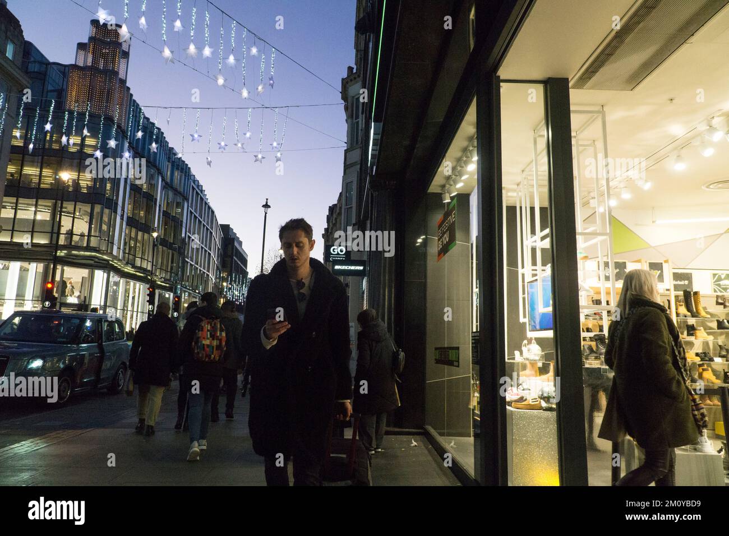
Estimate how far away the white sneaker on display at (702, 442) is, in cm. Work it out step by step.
Edge pixels: (688, 449), (714, 449)
Actual span ≈ 21.8 cm
Span in the image = 714 − 688 = 26 px
Focal length ≈ 480 px
Distance from the camera = focal length × actual span / span in the image = 480 × 21.8 / 26 = 402.5 cm
